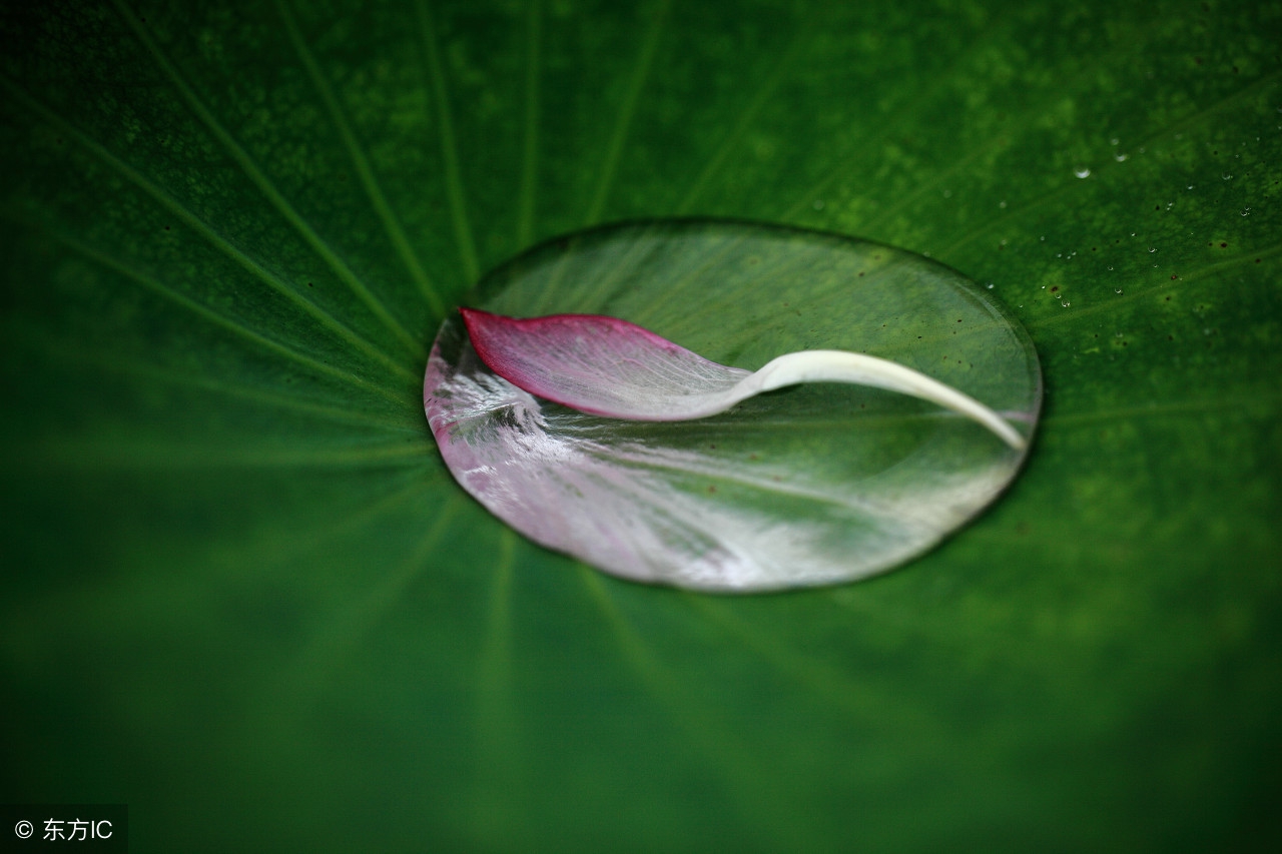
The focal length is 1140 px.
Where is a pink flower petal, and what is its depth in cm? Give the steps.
Location: (676, 373)
Opposite edges: (476, 350), (1022, 439)
Size in pixels = √((1022 − 476)² + (439 − 350)²) = 553 px
Actual size ≈ 4.0 cm
Distance = focal length × actual size ÷ size in pixels = 1140 × 4.0 ÷ 553 = 8.2 cm
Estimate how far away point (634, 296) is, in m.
0.093
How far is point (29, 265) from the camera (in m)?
0.072
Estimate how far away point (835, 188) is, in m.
0.099
